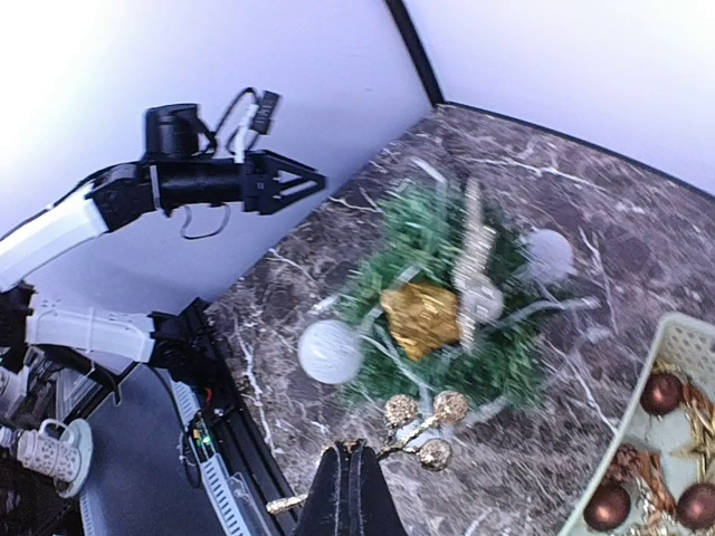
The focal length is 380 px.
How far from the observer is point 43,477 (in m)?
0.581

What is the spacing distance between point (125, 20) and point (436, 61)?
0.642 meters

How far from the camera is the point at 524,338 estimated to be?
21.9 centimetres

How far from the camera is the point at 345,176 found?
2.777 ft

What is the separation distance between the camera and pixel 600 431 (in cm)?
32.0

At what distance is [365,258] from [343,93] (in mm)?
369

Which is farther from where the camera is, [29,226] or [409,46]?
[409,46]

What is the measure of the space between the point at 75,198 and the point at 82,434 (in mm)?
614

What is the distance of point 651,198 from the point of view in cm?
43.4

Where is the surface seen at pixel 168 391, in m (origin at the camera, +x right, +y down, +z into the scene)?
(-0.343, 0.234, 0.652)

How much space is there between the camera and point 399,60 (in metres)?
0.770

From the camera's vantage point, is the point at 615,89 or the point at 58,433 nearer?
the point at 615,89

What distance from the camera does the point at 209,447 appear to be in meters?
0.536

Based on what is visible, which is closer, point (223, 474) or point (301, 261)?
point (223, 474)

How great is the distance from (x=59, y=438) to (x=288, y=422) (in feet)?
2.030

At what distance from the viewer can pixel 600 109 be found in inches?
19.58

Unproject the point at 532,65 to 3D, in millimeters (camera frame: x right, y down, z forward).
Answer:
(325, -357, 552)

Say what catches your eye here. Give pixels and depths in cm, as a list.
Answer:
- gold sprig (449, 407): 10.3 cm
